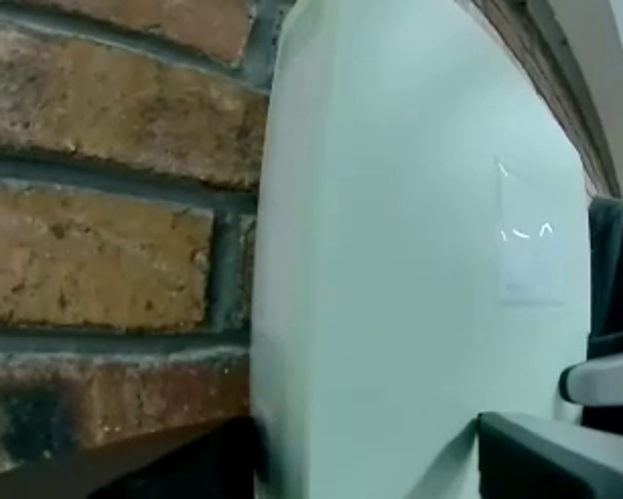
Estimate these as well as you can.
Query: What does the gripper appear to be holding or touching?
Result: It appears to be holding a large, smooth, pale mint-white object.
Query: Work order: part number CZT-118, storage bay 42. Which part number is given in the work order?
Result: The part number is CZT-118.
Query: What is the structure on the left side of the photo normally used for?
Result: It is normally used to enclose, divide or support part of a building.
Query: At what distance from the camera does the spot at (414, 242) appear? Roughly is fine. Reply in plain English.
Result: Maybe 94 millimeters.
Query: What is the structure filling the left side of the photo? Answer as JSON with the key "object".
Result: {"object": "brick wall"}
